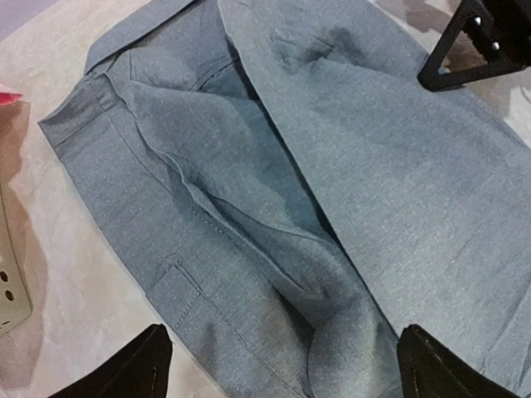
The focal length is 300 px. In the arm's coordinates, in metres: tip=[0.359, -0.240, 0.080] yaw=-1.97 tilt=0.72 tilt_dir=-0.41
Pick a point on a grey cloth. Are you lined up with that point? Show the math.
Grey cloth: at (300, 204)
Where the gripper would land if lowered vertically: (284, 316)
Error right in the picture ~ 0.010 m
Error up in the picture ~ 0.065 m
Picture right, in the arm's axes = (cos(yaw), sin(yaw)) = (cos(-1.97), sin(-1.97)) = (-0.389, -0.921)
Picture up, in the arm's axes = (-sin(yaw), cos(yaw)) = (0.921, -0.389)
Move = error right * picture right + error up * picture up = 0.010 * (-0.389, -0.921) + 0.065 * (0.921, -0.389) = (0.056, -0.034) m
Goal = tip + move = (0.359, -0.240) + (0.056, -0.034) = (0.415, -0.274) m
Length of the move = sqrt(0.056**2 + (-0.034)**2) = 0.066 m
Lined up (within 0.02 m)? 0.066 >= 0.02, so no
